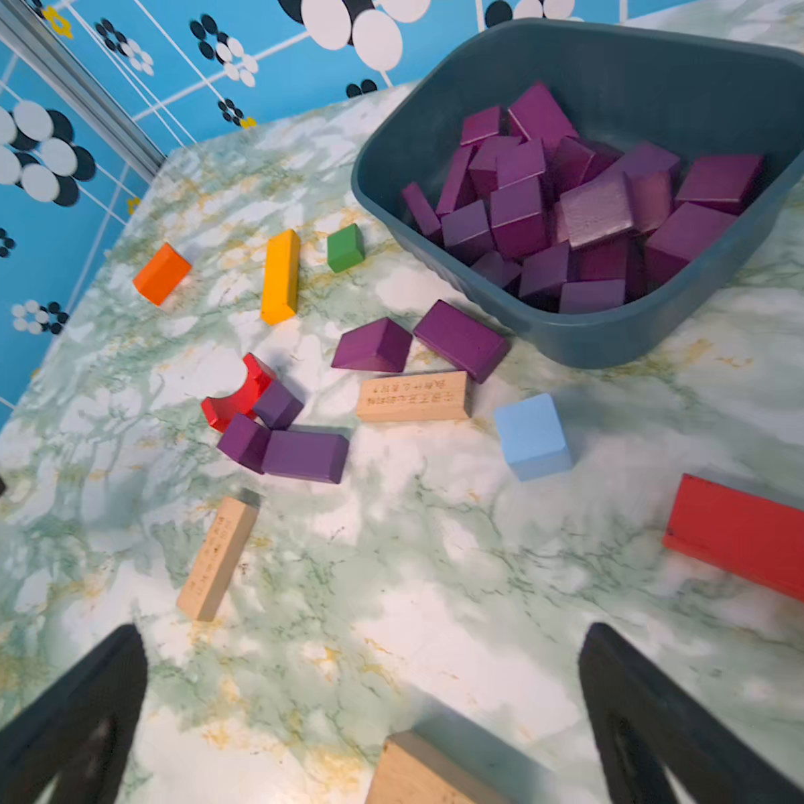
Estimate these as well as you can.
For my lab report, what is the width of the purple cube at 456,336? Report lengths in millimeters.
29
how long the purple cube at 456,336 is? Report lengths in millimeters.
58
